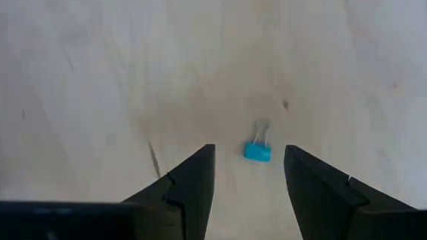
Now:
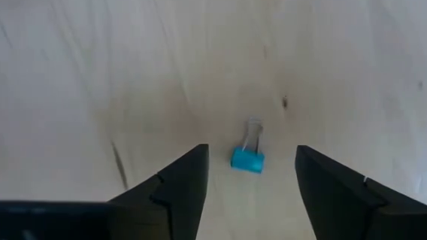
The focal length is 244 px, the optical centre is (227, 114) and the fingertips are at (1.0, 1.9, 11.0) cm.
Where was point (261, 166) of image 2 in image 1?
[269, 157]
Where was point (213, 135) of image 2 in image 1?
[227, 132]
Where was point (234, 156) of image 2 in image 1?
[246, 149]
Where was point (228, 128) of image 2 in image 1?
[239, 127]
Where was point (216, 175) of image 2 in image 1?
[231, 165]
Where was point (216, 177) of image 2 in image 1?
[231, 167]
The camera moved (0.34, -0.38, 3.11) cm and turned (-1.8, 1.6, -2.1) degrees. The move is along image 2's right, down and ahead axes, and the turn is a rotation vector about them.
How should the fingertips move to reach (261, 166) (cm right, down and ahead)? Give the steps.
Same point in image 1: (269, 157)
Lens distortion: small
Corrected for the turn = (269, 157) rotated by (1.8, -1.6, 2.1) degrees = (260, 150)
Shift in y = 150 − 166 = -16 px
Pixels from centre = 150 − 114 = 36 px
Depth = (focal length × move down − pixels from centre × move ahead) ÷ shift = (244 × (-0.38) − 36 × 3.11) ÷ (-16) = (-92.72 − 111.96) ÷ (-16) = -204.68 ÷ (-16) = 12.8 cm
Right of the camera = (x − centre x) × depth ÷ focal length = (261 − 227) × 12.8 ÷ 244 = 1.8 cm
Down from the camera = (y − centre y) × depth ÷ focal length = (166 − 114) × 12.8 ÷ 244 = 2.7 cm
From the fingertips = (right, down, depth) − fingertips = (1.8, 2.7, 12.8) − (1.0, 1.9, 11.0) = (0.8, 0.8, 1.8) cm
Between the fingers? maybe
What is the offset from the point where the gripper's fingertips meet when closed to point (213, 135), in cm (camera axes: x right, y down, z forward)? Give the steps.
Same point in image 1: (227, 132)
Lens distortion: small, but the point shifts too little to triangulate reliably
Depth by eye ≈ 12.8 cm
Right of the camera = (x − centre x) × depth ÷ focal length = (213 − 227) × 12.8 ÷ 244 = -0.7 cm
Down from the camera = (y − centre y) × depth ÷ focal length = (135 − 114) × 12.8 ÷ 244 = 1.1 cm
From the fingertips = (right, down, depth) − fingertips = (-0.7, 1.1, 12.8) − (1.0, 1.9, 11.0) = (-1.7, -0.8, 1.8) cm
Between the fingers? no
